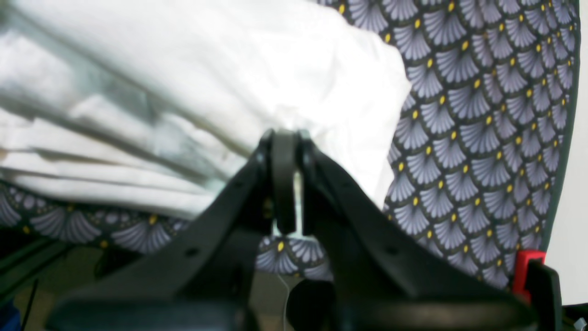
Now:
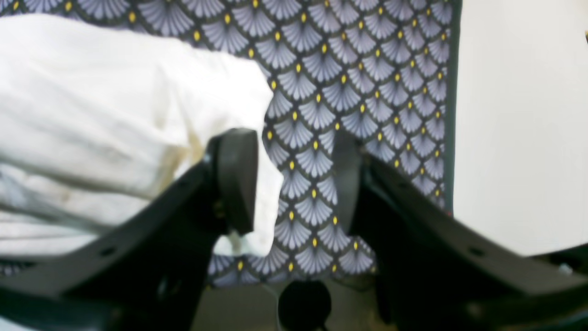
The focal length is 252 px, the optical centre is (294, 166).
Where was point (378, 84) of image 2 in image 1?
[506, 97]
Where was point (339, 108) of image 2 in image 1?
[461, 115]
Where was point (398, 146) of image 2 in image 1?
[514, 169]
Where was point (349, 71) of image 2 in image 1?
[485, 75]
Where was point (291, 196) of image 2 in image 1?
[393, 198]
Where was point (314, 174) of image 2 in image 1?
[420, 181]
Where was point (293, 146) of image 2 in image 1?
[406, 146]
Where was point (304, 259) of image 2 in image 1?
hidden
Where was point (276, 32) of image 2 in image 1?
[417, 18]
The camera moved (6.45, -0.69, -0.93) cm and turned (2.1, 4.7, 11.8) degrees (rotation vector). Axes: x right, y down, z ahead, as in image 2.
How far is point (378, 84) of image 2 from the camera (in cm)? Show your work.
In image 1: (506, 97)
Lens distortion: small
Without the rotation = (506, 97) rotated by (-2.1, -4.7, -11.8) degrees = (455, 74)
Disparity in x = 455 - 378 = 77 px
Pixels from centre = 455 - 294 = 161 px
Depth = (focal length * move right - pixels from centre * move ahead) / disparity = (252 * 6.45 - 161 * (-0.93)) / 77 = (1625.4 - (-149.73)) / 77 = 1775.13 / 77 = 23.1 cm
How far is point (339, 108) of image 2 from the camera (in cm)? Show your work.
In image 1: (461, 115)
Lens distortion: small
Without the rotation = (461, 115) rotated by (-2.1, -4.7, -11.8) degrees = (420, 98)
Disparity in x = 420 - 339 = 81 px
Pixels from centre = 420 - 294 = 126 px
Depth = (focal length * move right - pixels from centre * move ahead) / disparity = (252 * 6.45 - 126 * (-0.93)) / 81 = (1625.4 - (-117.18)) / 81 = 1742.58 / 81 = 21.5 cm
